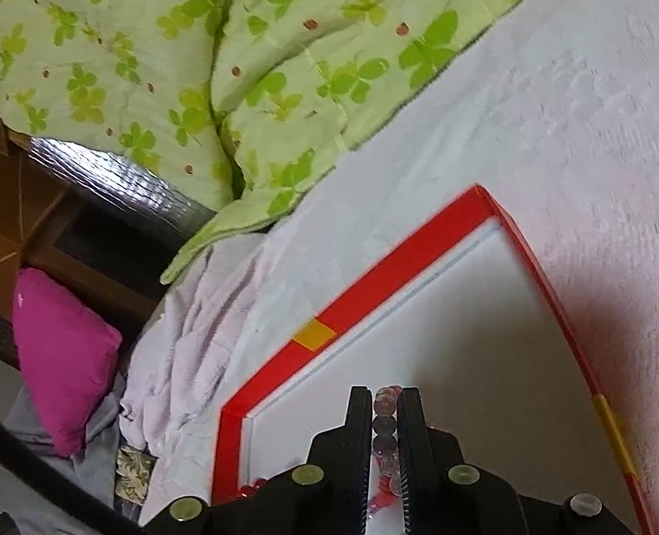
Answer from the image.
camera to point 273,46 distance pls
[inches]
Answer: It's roughly 21.6in from the lens.
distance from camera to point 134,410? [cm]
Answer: Maybe 62.2cm.
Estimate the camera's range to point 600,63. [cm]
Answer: Depth: 17.8cm.
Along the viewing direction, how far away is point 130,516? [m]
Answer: Looks like 0.579m.
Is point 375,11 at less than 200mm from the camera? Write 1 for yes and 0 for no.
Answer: 0
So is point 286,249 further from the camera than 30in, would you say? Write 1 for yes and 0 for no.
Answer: 0
